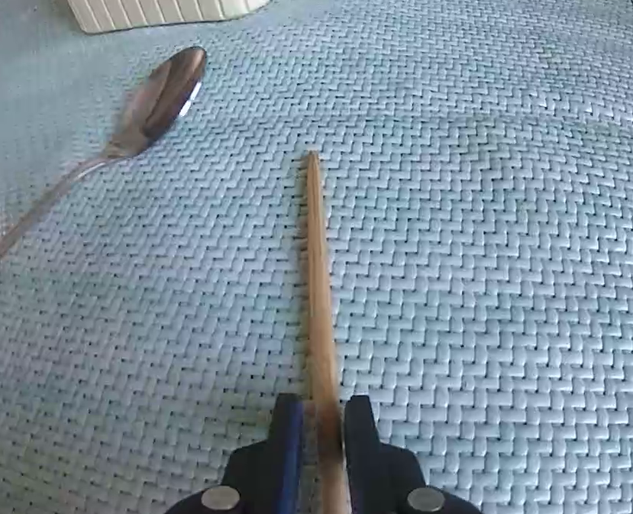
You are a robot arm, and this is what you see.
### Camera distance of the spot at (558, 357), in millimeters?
130 millimeters

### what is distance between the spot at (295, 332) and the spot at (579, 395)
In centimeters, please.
9 centimeters

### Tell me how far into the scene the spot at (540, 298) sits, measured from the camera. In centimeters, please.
14 centimeters

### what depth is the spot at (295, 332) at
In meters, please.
0.15 meters

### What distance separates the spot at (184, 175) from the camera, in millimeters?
194 millimeters

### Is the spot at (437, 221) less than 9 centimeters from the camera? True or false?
false

